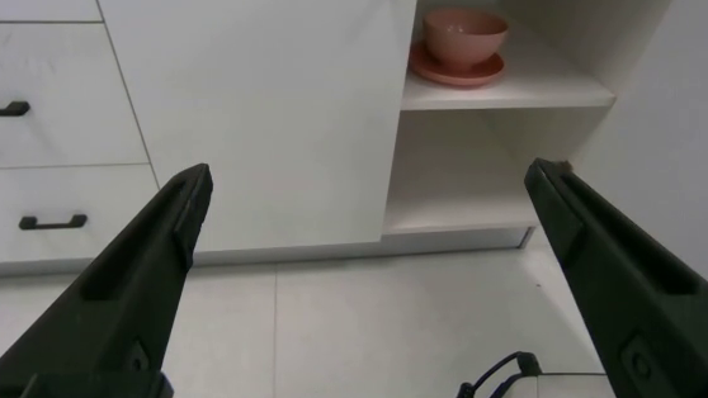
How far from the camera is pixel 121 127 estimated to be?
582mm

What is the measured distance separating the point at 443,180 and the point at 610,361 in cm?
84.6

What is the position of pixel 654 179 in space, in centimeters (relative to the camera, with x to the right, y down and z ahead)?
(45.9, -3.0, 64.2)

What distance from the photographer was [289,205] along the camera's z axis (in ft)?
2.363

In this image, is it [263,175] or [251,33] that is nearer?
[251,33]

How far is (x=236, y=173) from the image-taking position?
0.659 m

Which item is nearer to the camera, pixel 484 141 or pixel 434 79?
pixel 434 79

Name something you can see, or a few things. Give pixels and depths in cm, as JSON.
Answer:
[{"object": "bowl", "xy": [466, 36], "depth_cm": 65.9}]

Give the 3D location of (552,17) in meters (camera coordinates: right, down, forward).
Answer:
(0.391, -0.359, 0.826)

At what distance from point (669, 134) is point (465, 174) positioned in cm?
39.1

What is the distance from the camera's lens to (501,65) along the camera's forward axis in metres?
0.703

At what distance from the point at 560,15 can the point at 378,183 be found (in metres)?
0.491

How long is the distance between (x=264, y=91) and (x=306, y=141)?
101 mm

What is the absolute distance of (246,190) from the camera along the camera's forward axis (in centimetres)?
68.4

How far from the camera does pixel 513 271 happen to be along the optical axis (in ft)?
2.970

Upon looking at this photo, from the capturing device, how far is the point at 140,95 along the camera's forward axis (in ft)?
1.828

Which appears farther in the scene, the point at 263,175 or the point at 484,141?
the point at 484,141

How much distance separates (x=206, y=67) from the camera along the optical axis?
54.6cm
